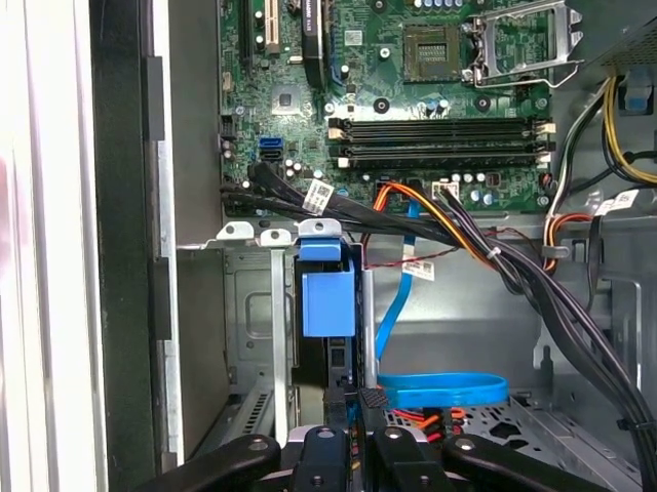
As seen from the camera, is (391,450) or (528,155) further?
(528,155)

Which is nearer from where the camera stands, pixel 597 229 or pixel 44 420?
pixel 597 229

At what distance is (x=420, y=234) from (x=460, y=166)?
2.96 inches

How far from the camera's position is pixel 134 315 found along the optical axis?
5.92 inches

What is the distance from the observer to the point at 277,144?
0.983 ft

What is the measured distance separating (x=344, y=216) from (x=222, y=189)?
10.0cm

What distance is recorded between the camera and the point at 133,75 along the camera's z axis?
148mm

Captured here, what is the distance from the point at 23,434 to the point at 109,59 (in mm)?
336

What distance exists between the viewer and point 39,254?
0.331 metres

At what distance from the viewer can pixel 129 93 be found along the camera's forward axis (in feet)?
0.487

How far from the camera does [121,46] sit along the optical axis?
0.148 m

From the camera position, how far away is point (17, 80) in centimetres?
32.8

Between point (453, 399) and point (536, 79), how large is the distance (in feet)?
0.809

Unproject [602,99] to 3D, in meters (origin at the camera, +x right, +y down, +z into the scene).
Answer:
(0.197, -0.108, 0.288)

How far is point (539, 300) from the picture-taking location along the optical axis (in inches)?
8.98

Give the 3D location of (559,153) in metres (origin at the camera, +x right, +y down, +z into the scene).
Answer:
(0.177, -0.074, 0.306)

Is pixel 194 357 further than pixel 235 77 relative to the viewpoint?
No

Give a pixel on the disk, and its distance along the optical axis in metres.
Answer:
(326, 297), 0.165 metres
